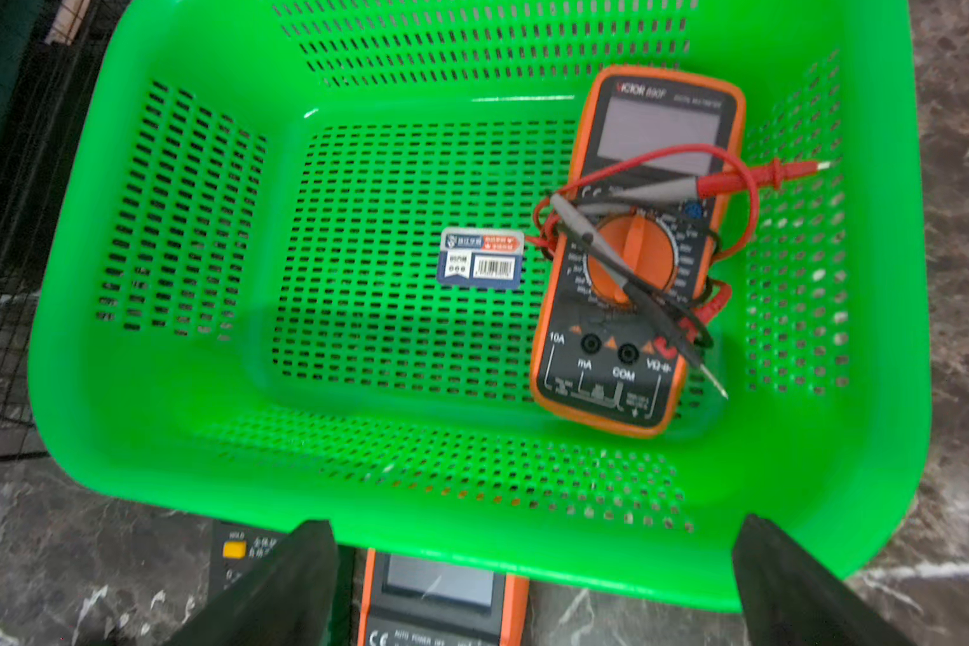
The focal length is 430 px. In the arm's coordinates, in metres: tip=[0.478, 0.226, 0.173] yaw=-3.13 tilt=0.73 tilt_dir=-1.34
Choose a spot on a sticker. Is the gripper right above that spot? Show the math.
Sticker: at (481, 257)
Going straight down, the gripper lands at: (570, 488)
Offset right in the picture ≈ -0.061 m
Offset up in the picture ≈ 0.115 m
Picture right, in the arm's axes = (cos(yaw), sin(yaw)) = (cos(-3.13), sin(-3.13)) = (-1.000, -0.012)
Picture up, in the arm's axes = (-sin(yaw), cos(yaw)) = (0.012, -1.000)
Move = offset right × picture right + offset up × picture up = -0.061 × (-1.000, -0.012) + 0.115 × (0.012, -1.000) = (0.062, -0.114) m
Target = tip + move = (0.478, 0.226) + (0.062, -0.114) = (0.540, 0.112) m
Distance to move = √(0.062² + (-0.114)²) = 0.130 m
Lined up (within 0.02 m)? 0.130 ≥ 0.02, so no
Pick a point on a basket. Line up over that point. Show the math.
Basket: at (145, 435)
Going straight down, the gripper lands at: (570, 488)
Offset right in the picture ≈ -0.208 m
Offset up in the picture ≈ 0.015 m
Picture right, in the arm's axes = (cos(yaw), sin(yaw)) = (cos(-3.13), sin(-3.13)) = (-1.000, -0.012)
Picture up, in the arm's axes = (-sin(yaw), cos(yaw)) = (0.012, -1.000)
Move = offset right × picture right + offset up × picture up = -0.208 × (-1.000, -0.012) + 0.015 × (0.012, -1.000) = (0.208, -0.013) m
Target = tip + move = (0.478, 0.226) + (0.208, -0.013) = (0.686, 0.213) m
Distance to move = √(0.208² + (-0.013)²) = 0.208 m
Lined up already (within 0.02 m)? 0.208 ≥ 0.02, so no
